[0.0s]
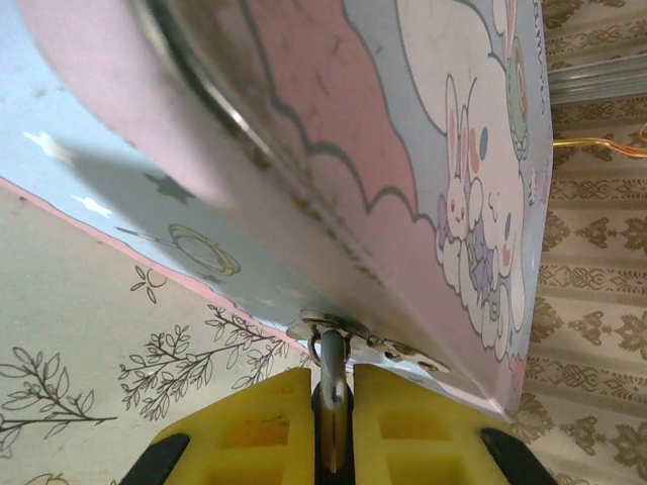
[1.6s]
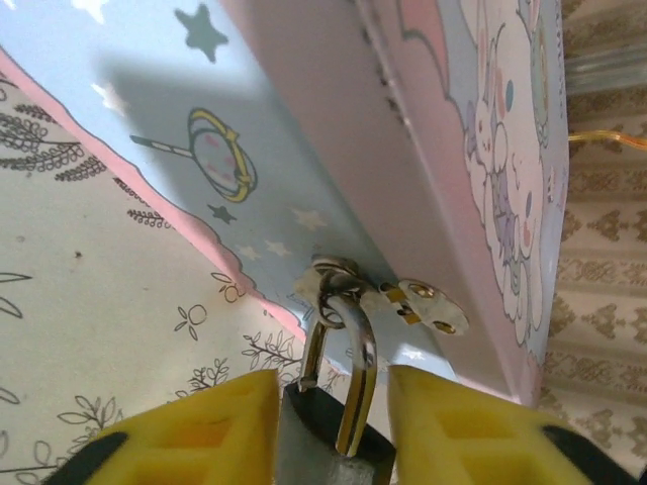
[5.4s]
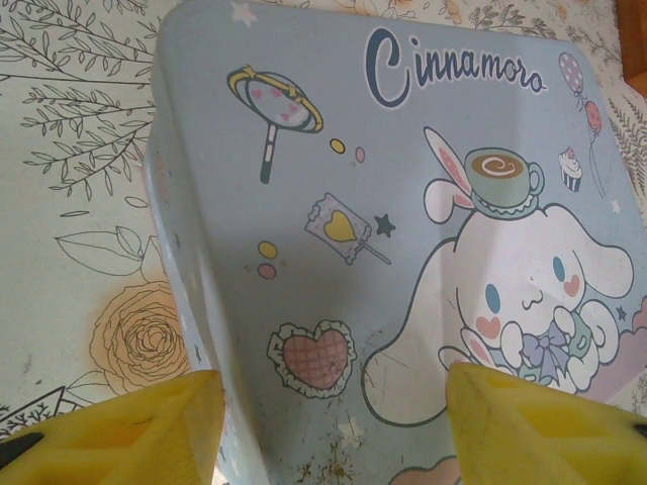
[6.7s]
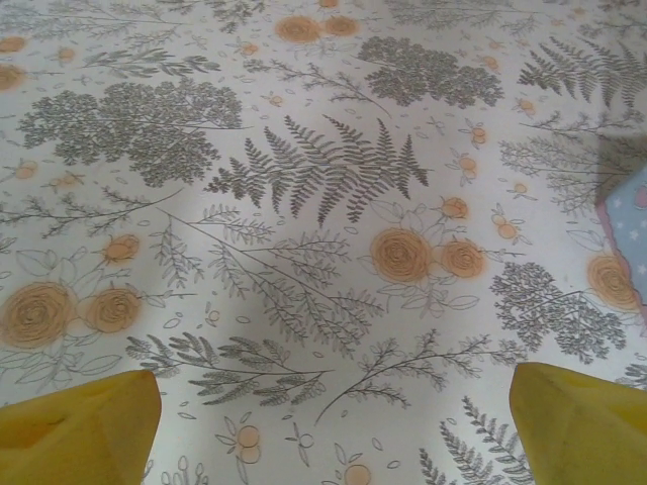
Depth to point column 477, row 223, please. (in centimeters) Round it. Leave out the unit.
27
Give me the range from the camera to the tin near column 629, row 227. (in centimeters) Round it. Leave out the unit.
27
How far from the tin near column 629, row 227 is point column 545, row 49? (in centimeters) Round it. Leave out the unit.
21
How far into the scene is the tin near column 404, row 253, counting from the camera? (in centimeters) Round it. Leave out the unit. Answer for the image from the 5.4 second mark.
11
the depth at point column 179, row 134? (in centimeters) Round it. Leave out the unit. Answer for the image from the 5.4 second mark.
9
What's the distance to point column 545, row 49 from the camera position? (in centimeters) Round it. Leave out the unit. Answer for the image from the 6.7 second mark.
38
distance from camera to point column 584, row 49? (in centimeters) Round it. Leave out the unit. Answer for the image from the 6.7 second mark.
39
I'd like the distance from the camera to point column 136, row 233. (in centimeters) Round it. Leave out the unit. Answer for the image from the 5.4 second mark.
14
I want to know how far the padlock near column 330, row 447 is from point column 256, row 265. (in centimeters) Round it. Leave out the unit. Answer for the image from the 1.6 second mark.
5
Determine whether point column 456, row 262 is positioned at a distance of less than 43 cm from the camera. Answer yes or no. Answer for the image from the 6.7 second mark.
Yes.
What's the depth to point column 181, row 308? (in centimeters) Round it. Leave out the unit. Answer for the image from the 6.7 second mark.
23
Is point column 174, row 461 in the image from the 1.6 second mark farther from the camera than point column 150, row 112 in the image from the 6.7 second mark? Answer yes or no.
No.
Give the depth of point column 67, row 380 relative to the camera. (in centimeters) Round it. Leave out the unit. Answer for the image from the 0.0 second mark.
9
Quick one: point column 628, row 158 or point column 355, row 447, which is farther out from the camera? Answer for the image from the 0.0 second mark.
point column 628, row 158
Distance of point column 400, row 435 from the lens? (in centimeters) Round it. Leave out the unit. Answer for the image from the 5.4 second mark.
10
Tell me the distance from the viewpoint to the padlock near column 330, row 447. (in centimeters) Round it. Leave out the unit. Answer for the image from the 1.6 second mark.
8
